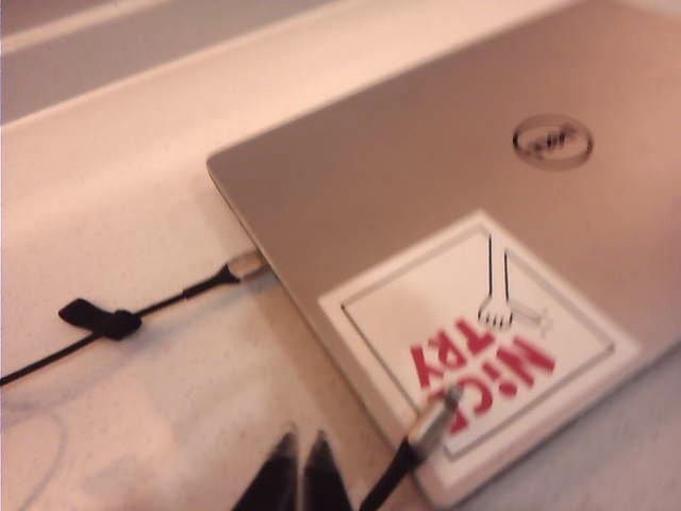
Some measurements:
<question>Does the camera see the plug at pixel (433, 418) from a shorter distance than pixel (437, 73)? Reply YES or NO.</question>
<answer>YES</answer>
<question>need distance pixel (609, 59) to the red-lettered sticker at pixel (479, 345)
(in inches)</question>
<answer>It comes to 8.9 in.</answer>
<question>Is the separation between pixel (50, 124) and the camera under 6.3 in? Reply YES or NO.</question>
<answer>NO</answer>
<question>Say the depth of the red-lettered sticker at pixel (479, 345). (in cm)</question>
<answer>18.8 cm, roughly.</answer>
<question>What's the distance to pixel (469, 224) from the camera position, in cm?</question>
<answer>It's roughly 22.9 cm from the lens.</answer>
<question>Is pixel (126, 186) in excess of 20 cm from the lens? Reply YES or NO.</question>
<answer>YES</answer>
